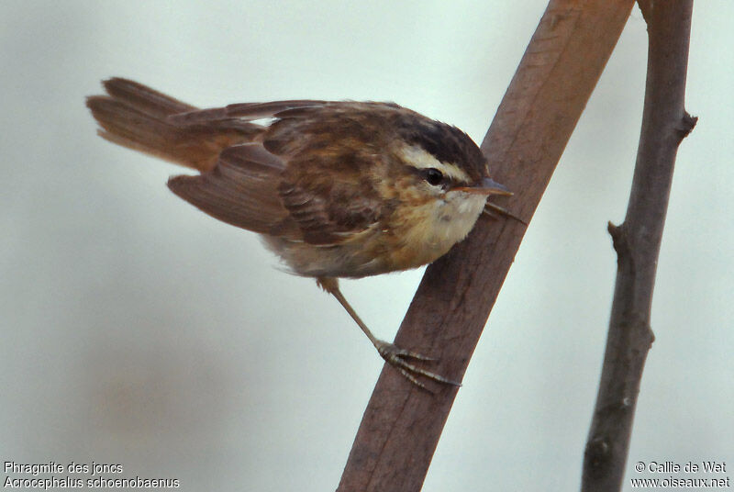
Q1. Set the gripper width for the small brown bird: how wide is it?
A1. 42 mm

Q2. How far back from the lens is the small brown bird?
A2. 284 mm

